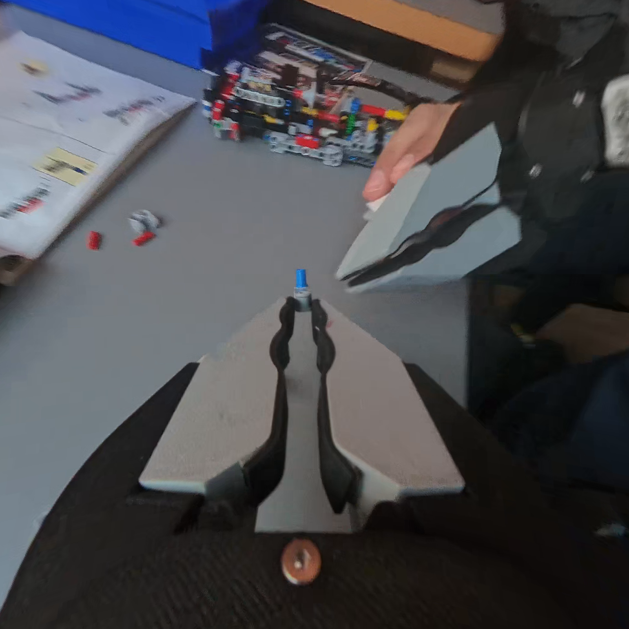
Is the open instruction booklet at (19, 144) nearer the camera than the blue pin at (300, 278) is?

No.

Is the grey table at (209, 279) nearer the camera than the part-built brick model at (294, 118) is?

Yes.

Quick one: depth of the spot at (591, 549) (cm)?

18.9 cm.

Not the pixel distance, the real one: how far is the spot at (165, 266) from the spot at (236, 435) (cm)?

20.5 cm.

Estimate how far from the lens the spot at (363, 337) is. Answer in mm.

107 mm.

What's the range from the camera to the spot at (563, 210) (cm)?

18.7 cm.

